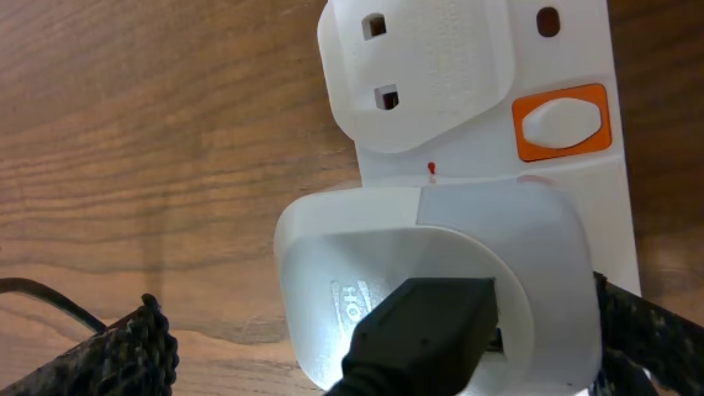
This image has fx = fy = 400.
Input: Tell me which way, left or right, the TCP should go for the plug seen at (414, 36).
Output: right
Input: Is it an upward or downward move in the gripper's image to point at the plug seen at (414, 36)?
Output: up
Input: Estimate how far from the lens the plug seen at (414, 36) is. A rough figure will do.
Output: 4 inches
